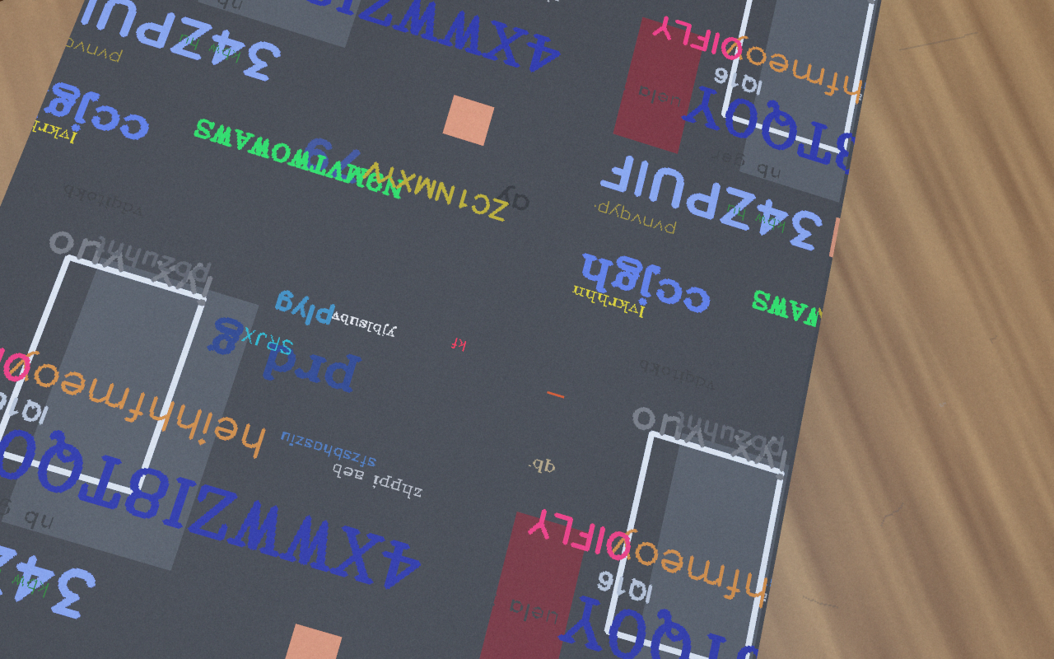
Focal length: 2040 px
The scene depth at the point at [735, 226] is 38.0 cm.
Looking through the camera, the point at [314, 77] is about 37.6 cm away.
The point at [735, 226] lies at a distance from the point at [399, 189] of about 6.3 cm.
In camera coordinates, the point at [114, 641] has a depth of 32.6 cm.
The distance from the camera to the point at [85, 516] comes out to 33.3 cm.
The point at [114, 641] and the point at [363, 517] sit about 4.6 cm from each other.
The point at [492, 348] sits 36.0 cm from the camera.
